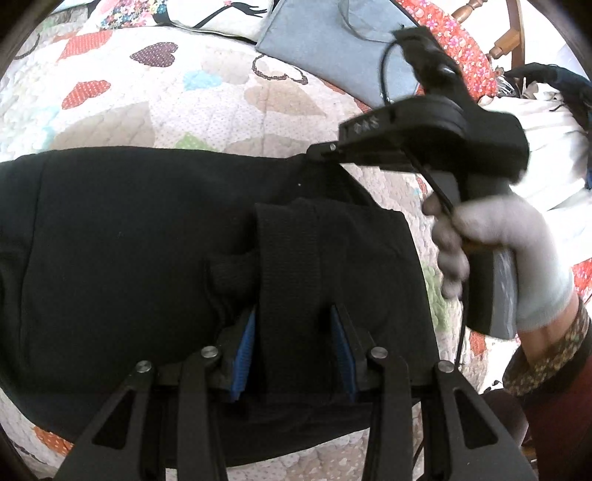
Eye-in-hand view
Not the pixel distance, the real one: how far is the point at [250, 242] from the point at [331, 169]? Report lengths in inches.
4.4 inches
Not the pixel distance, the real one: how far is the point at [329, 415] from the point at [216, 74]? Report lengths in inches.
14.4 inches
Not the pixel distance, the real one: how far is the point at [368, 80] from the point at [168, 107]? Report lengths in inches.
16.1 inches
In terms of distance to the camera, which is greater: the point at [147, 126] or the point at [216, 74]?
the point at [216, 74]
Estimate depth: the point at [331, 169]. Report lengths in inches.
7.7 inches
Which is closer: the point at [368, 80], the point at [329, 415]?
the point at [329, 415]
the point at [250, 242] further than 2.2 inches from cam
yes
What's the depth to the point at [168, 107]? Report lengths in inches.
6.5 inches
